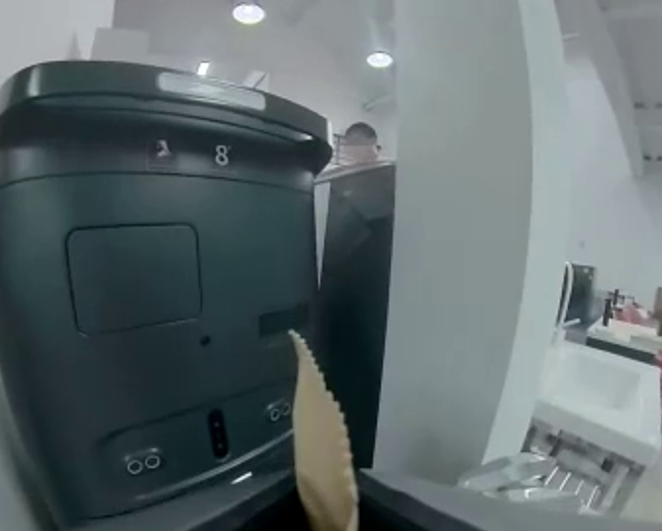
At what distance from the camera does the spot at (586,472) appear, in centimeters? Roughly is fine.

Approximately 93 cm.

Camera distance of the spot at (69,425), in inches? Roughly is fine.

Approximately 10 in.

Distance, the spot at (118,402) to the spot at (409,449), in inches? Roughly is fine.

Approximately 20 in.

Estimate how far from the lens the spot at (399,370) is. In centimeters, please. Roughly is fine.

Approximately 53 cm.

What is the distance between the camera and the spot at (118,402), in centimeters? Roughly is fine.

Approximately 30 cm.

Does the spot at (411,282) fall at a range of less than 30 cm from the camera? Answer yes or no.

No.

